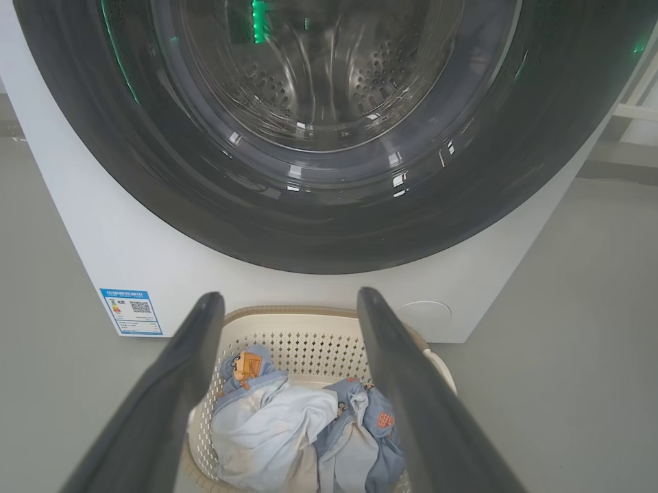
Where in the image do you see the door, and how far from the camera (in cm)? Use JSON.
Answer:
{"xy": [204, 192], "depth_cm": 33.7}

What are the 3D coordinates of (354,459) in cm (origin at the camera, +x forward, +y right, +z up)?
(40.3, 2.9, -24.7)

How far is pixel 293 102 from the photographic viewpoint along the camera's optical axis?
356mm

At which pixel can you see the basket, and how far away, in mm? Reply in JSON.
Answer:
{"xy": [308, 338], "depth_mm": 488}

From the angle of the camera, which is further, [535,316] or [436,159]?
[535,316]

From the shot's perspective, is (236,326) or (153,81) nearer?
(153,81)

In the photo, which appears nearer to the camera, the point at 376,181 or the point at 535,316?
the point at 376,181

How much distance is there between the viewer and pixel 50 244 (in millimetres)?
651

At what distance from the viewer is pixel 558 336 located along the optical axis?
664mm

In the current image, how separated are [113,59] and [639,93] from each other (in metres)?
1.64

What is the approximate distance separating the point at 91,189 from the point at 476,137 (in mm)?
399

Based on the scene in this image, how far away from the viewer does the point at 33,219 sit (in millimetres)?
702

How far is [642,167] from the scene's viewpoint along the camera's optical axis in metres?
1.24

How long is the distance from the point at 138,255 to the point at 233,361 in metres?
0.18

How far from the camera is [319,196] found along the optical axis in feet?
1.22

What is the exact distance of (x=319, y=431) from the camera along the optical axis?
0.39 metres

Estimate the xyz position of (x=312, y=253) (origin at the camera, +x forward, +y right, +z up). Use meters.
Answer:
(0.384, -0.019, -0.007)

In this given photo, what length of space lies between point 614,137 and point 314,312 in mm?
1545

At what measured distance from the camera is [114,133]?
280mm
